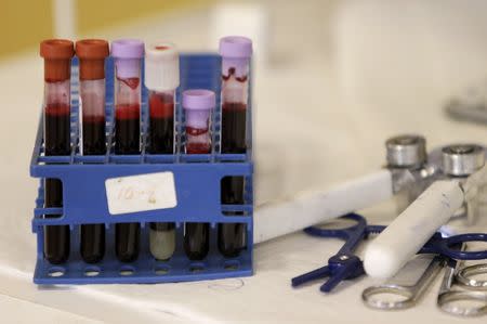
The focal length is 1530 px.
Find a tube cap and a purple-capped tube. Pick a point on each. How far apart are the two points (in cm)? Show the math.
Tube cap: pixel (161, 67), depth: about 72.6 cm
Purple-capped tube: pixel (127, 128), depth: about 73.7 cm
Difference across the image: about 3.3 cm
Depth difference = 73.7 - 72.6 = 1.1 cm
Total distance = sqrt(difference across the image^2 + depth difference^2) = sqrt(3.3^2 + 1.1^2) = 3.5 cm
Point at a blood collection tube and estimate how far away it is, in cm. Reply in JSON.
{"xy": [55, 137], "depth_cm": 73.4}
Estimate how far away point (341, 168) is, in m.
1.006
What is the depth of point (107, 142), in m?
0.749
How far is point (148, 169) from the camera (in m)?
0.725
